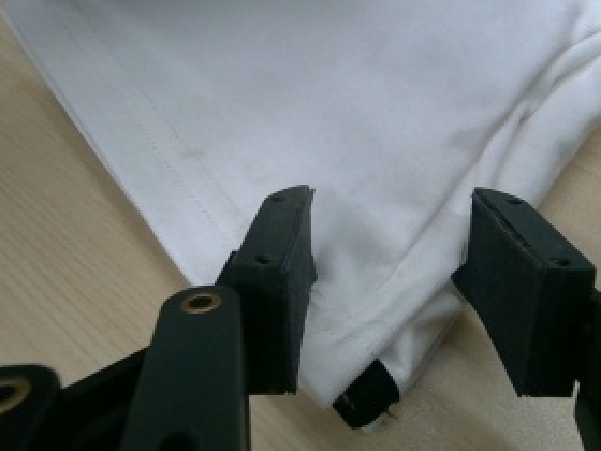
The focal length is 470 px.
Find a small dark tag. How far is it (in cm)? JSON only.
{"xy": [363, 404], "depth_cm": 9.1}
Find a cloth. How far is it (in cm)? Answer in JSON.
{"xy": [355, 65], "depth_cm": 14.9}
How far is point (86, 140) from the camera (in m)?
0.147
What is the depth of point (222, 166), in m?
0.130
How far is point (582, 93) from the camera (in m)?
0.127
